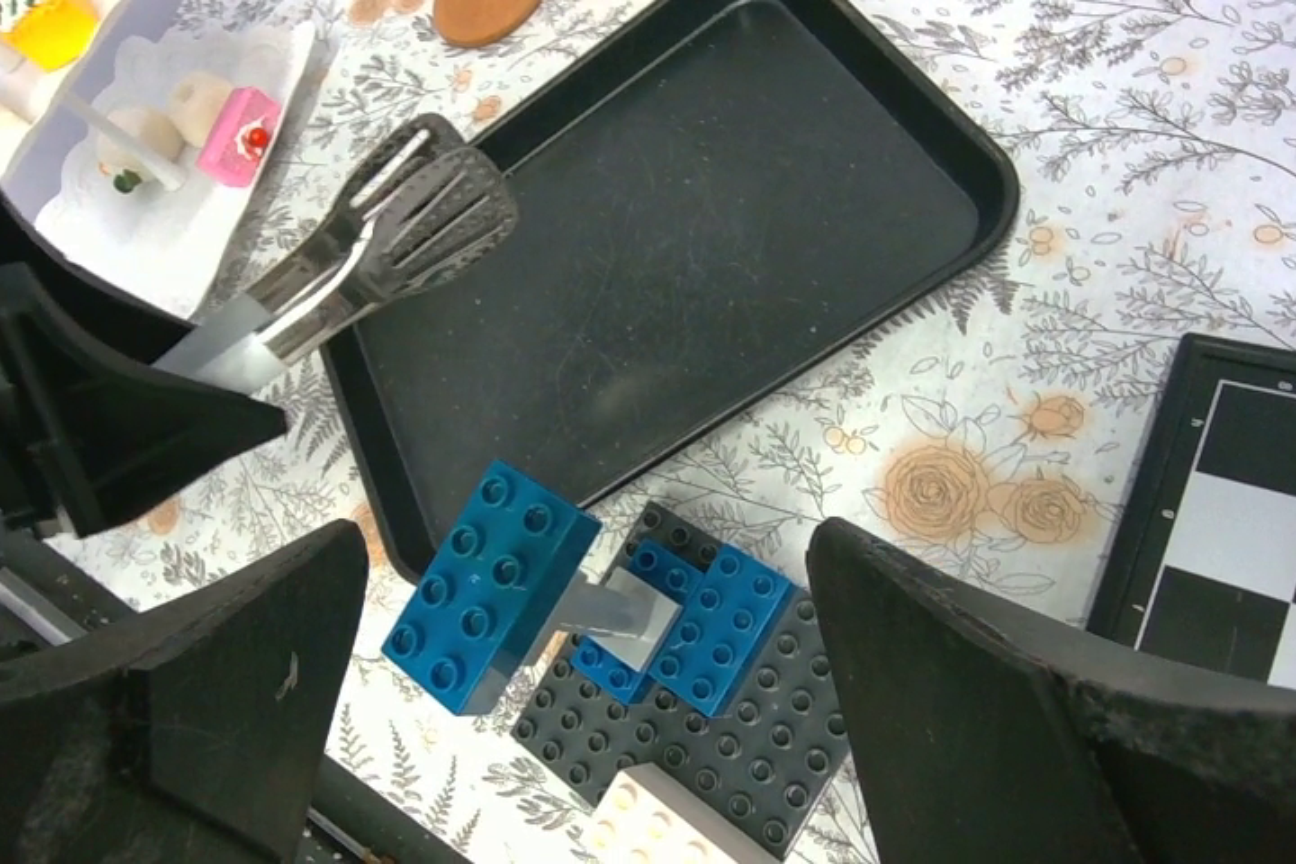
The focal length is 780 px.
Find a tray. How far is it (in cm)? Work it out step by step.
Position in the image: (760, 184)
Opposite edges: (350, 429), (914, 69)
Apparent size = sqrt((914 - 350)^2 + (429 - 69)^2) = 669 px
Physical size ≈ 34.1 cm
Depth = focal length * physical size / apparent size = 780 * 34.1 / 669 = 39.8 cm
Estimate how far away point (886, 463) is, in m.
0.337
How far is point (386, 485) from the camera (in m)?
0.424
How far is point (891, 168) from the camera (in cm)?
37.5
